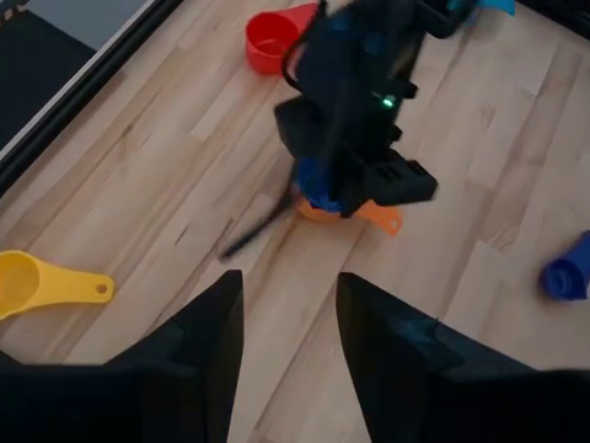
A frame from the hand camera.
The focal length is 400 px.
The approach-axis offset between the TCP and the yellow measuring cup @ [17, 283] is 0.274m.
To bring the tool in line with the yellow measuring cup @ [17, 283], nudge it left.
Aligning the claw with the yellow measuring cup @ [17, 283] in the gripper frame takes 0.269m left and 0.144m down.
